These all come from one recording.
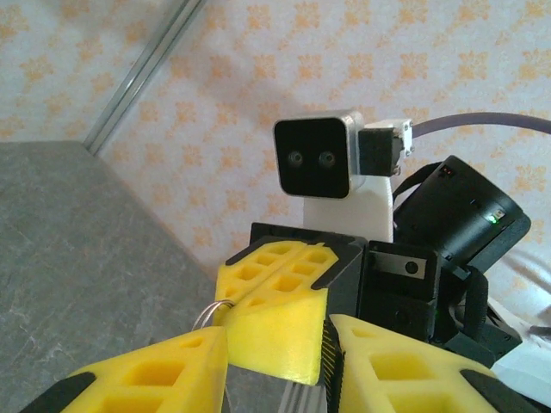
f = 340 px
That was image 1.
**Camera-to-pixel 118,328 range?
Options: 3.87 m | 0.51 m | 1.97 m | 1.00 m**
0.51 m

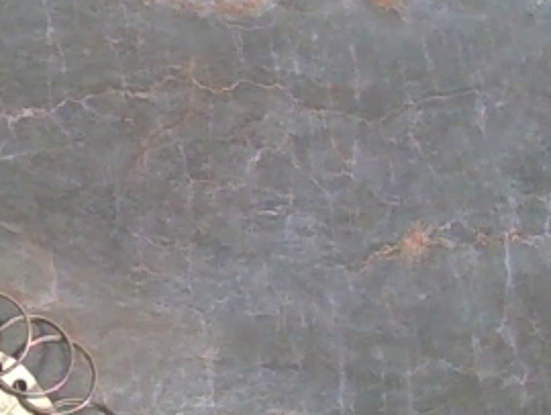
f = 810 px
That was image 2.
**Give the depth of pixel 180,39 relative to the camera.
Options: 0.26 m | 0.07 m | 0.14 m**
0.26 m

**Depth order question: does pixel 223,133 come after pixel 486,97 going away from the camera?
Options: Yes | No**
No

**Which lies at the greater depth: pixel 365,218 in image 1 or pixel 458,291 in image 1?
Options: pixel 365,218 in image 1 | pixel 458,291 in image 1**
pixel 458,291 in image 1

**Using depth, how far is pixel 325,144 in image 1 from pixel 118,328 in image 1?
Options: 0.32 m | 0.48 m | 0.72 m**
0.48 m

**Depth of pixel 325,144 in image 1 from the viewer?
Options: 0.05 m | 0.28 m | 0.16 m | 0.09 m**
0.16 m

